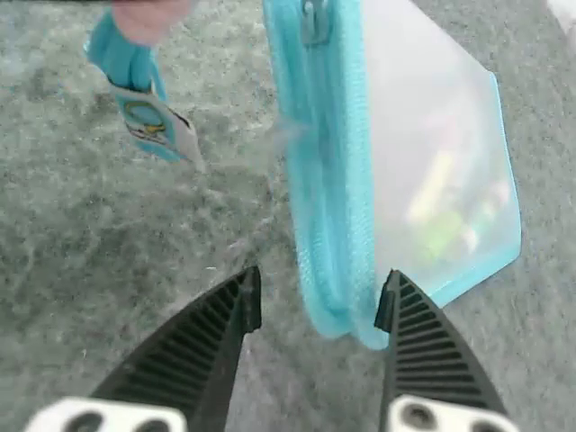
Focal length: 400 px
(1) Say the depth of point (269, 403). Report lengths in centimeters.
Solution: 19.4
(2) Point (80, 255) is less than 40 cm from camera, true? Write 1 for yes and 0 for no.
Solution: 1
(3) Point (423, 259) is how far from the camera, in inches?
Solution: 8.5
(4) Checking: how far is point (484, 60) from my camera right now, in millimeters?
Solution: 305
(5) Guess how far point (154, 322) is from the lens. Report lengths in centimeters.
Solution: 18.3
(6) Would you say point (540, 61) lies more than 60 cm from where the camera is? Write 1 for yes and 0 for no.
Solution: 0
